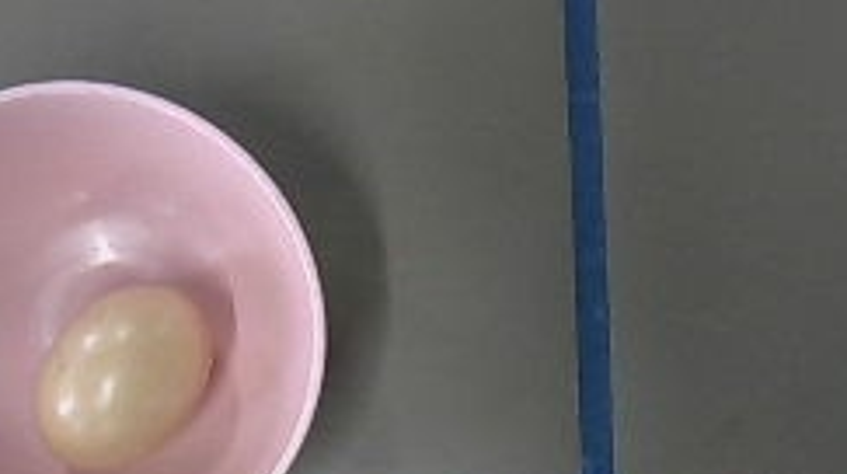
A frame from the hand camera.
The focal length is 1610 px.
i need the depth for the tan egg Approximately 46 cm.
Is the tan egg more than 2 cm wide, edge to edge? Yes.
